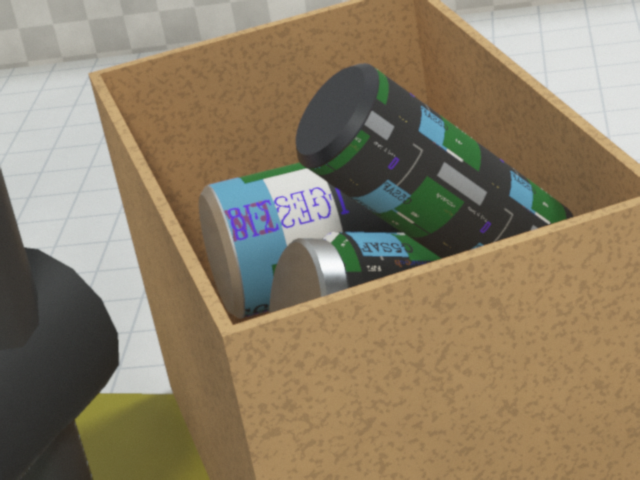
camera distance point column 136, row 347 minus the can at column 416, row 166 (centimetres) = 35.8
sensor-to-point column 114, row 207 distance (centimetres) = 118.5
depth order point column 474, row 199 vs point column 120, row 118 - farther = point column 120, row 118
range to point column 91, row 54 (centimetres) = 145.4
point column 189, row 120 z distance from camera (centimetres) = 87.4
